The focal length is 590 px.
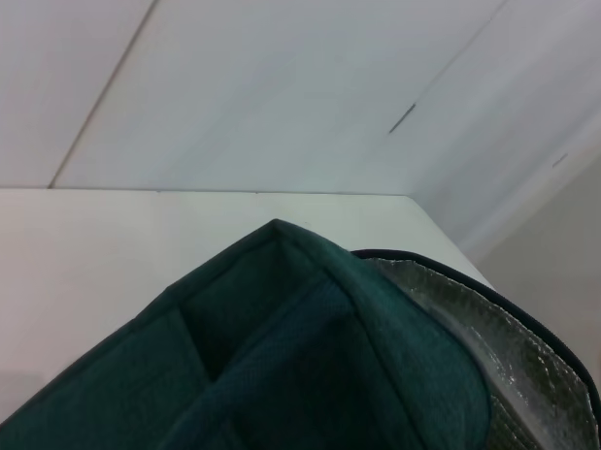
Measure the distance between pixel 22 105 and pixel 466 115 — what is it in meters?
0.573

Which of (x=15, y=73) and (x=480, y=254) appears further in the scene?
(x=480, y=254)

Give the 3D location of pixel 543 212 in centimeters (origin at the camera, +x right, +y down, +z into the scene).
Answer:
(65.5, -3.3, 161.4)

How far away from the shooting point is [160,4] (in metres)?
0.355

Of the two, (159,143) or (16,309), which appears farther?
(159,143)

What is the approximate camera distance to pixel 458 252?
2.879 feet

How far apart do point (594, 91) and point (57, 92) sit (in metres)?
0.946

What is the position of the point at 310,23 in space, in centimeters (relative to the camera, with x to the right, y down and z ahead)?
(0.7, -15.2, 44.7)

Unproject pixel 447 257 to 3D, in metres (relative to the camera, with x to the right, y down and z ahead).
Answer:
(0.206, 0.046, 0.835)

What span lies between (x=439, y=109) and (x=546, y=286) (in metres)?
1.101

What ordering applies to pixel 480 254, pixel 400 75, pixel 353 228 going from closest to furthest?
pixel 400 75 < pixel 353 228 < pixel 480 254

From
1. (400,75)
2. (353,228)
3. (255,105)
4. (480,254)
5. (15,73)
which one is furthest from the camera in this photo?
(480,254)

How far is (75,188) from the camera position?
0.442m

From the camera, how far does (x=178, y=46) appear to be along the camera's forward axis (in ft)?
1.272

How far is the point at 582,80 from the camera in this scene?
94.5 cm

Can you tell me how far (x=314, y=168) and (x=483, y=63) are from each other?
232mm

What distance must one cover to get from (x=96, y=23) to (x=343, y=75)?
245 millimetres

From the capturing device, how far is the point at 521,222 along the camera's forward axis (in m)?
1.598

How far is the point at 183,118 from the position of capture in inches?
17.68

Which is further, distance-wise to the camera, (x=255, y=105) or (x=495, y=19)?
(x=495, y=19)

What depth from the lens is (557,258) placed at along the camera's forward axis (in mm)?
1615

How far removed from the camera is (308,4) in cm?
42.9

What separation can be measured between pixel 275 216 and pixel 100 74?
0.269 meters
